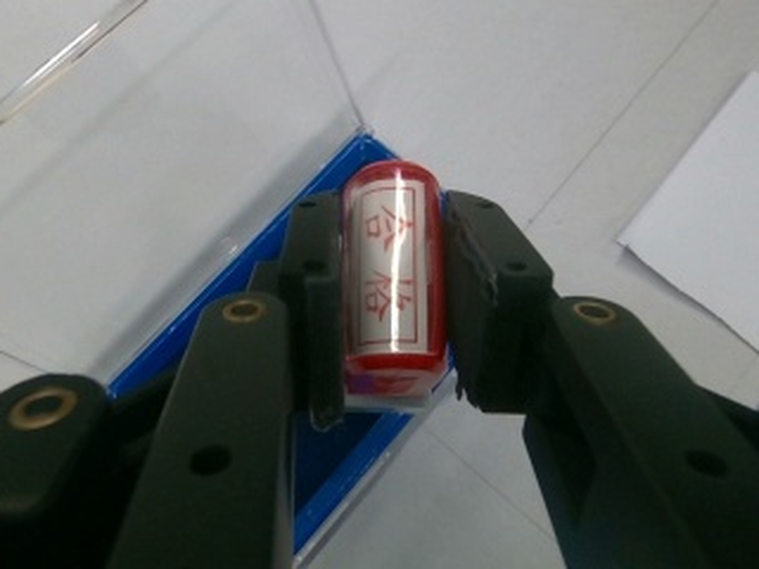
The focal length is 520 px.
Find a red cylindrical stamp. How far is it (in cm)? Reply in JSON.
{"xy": [392, 235], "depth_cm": 10.4}
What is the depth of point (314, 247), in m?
0.092
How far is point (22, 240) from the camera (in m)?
0.203
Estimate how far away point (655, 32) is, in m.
0.222
